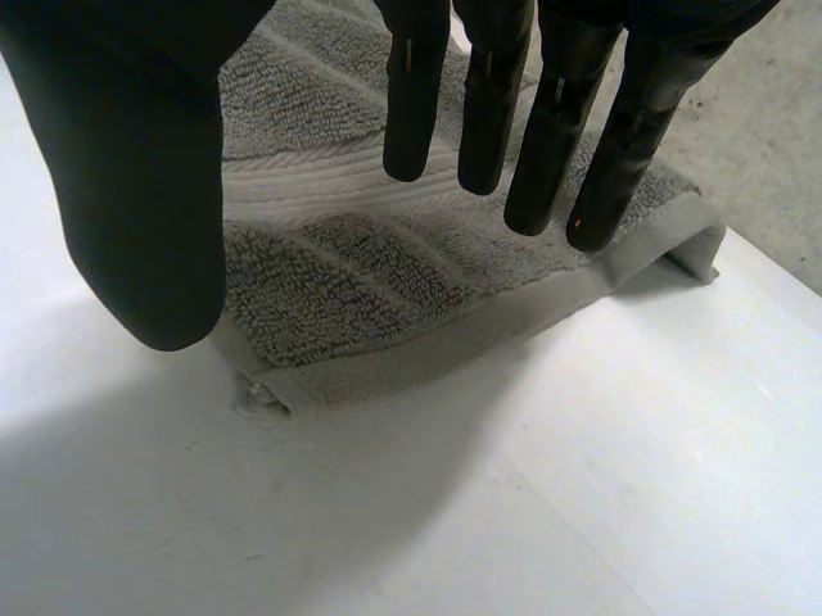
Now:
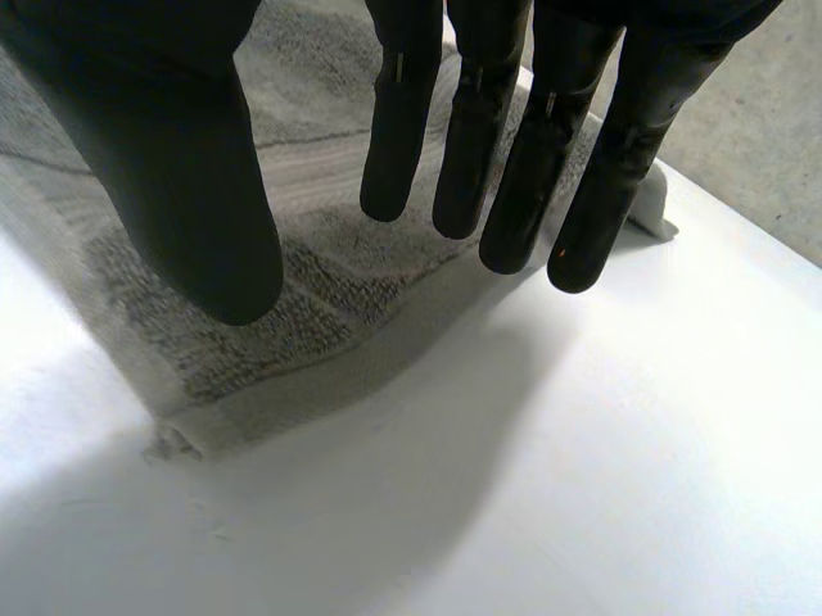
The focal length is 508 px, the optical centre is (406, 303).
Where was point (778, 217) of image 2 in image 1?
[802, 259]
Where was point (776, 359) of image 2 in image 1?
[818, 410]
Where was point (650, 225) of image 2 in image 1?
[696, 267]
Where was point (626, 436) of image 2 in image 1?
[696, 488]
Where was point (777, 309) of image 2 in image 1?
[812, 357]
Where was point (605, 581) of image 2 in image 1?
out of view
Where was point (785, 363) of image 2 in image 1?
out of view
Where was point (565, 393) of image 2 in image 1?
[638, 441]
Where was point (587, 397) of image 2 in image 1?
[658, 446]
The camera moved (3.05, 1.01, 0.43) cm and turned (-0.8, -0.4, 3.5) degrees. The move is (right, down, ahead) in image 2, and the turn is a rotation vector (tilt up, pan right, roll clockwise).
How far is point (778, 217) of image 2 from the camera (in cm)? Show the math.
Same point in image 1: (802, 259)
Lens distortion: small
Corrected for the turn = (802, 259) rotated by (0.8, 0.4, -3.5) degrees = (805, 227)
Parallax in x = 805 − 778 = 27 px
Pixels from centre = 805 − 406 = 399 px
Depth = (focal length × move right − pixels from centre × move ahead) / parallax = (508 × 3.05 − 399 × 0.43) / 27 = (1549.4 − 171.57) / 27 = 1377.83 / 27 = 51.0 cm
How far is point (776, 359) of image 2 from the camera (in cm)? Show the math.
Same point in image 1: (818, 410)
Lens distortion: small
Corrected for the turn = (818, 410) rotated by (0.8, 0.4, -3.5) degrees = (828, 378)
Parallax in x = 828 − 776 = 52 px
Pixels from centre = 828 − 406 = 422 px
Depth = (focal length × move right − pixels from centre × move ahead) / parallax = (508 × 3.05 − 422 × 0.43) / 52 = (1549.4 − 181.46) / 52 = 1367.94 / 52 = 26.3 cm
